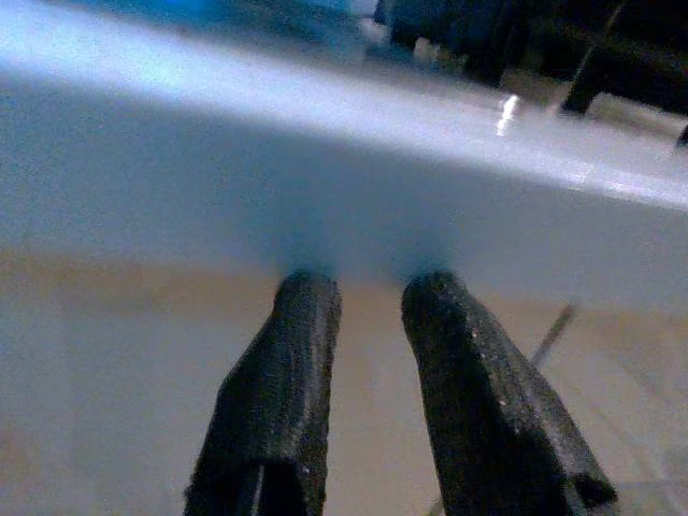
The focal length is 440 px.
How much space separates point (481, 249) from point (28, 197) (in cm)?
9.0

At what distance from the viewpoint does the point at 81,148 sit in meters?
0.071

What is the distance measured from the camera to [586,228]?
101 mm

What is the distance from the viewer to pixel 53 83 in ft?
0.212

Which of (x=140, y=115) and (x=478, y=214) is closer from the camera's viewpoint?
(x=140, y=115)

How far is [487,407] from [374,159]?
47mm

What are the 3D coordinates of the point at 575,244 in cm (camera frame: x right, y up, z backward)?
(5.6, 0.2, -10.3)

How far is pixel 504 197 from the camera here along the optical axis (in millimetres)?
90

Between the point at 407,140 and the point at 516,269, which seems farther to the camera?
the point at 516,269

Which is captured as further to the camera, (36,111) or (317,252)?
(317,252)

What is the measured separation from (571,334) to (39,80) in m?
0.159

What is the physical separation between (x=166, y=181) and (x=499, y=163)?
64mm

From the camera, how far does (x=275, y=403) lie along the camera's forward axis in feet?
0.202

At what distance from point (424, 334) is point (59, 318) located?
0.281 feet

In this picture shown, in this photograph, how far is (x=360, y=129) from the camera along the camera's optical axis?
0.262 ft

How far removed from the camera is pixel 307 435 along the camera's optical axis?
0.060 m

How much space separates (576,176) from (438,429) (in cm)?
6.1

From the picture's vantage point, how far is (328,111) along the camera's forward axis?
0.080 metres

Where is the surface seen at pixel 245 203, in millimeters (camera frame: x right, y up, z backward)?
(-19, 10, -83)

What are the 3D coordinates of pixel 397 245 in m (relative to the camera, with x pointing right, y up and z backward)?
(0.012, 0.002, -0.094)

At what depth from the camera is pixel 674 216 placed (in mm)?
104
